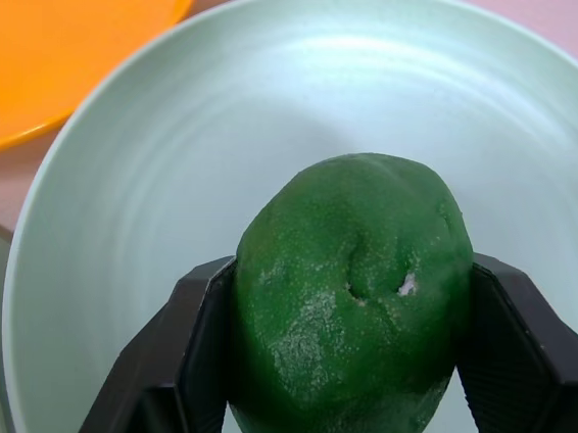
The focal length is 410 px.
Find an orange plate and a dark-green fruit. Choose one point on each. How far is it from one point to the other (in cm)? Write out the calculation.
Orange plate: at (59, 60), depth ≈ 14.8 cm
Dark-green fruit: at (351, 293), depth ≈ 6.9 cm
Gap in the image plane ≈ 12.5 cm
Depth gap = 14.8 - 6.9 = 7.9 cm
Distance = sqrt(gap in the image plane^2 + depth gap^2) = sqrt(12.5^2 + 7.9^2) = 14.8 cm
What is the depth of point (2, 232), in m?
0.121
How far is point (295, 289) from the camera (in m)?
0.069
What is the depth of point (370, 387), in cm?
6.7
